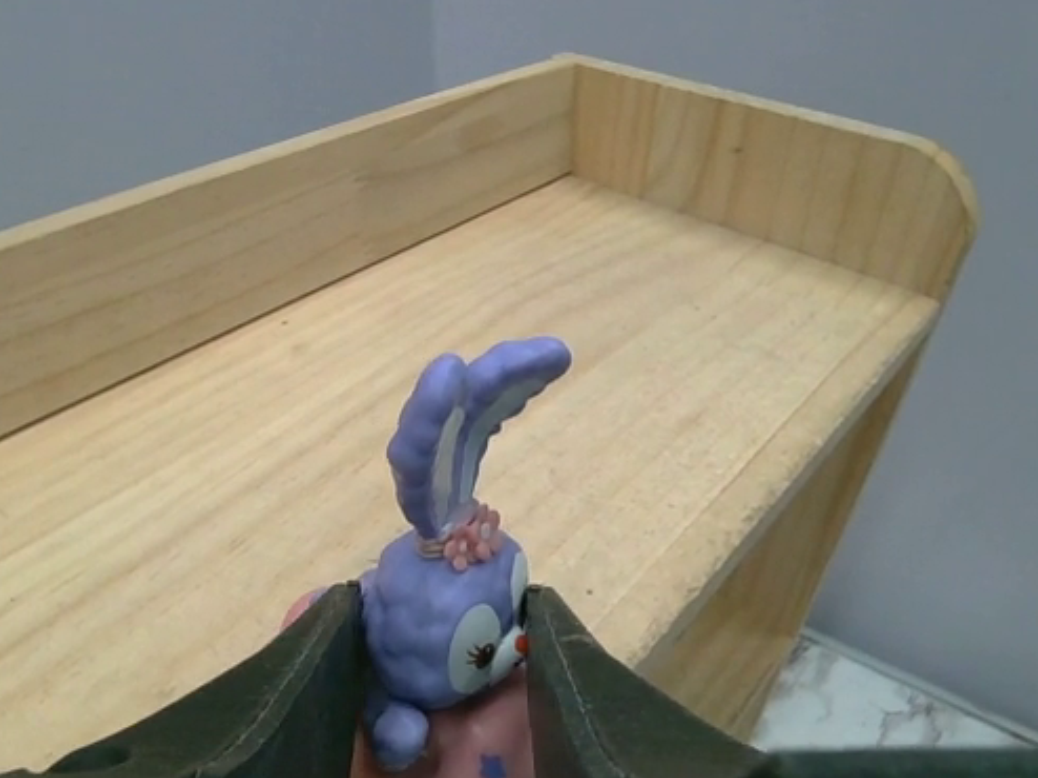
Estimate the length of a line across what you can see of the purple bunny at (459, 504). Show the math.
Real size ~ 6.4 cm
Edge pixels: (422, 754), (482, 357)
Apparent size = sqrt((482 - 422)**2 + (754 - 357)**2) = 402 px
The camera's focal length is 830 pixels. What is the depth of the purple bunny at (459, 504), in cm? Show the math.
Depth = focal length * real size / apparent size = 830 * 6.4 / 402 = 13.2 cm
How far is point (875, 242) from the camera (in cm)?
33.1
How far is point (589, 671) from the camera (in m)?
0.100
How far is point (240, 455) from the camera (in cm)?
24.1
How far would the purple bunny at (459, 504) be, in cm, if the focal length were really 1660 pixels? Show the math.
Depth = focal length * real size / apparent size = 1660 * 6.4 / 402 = 26.4 cm
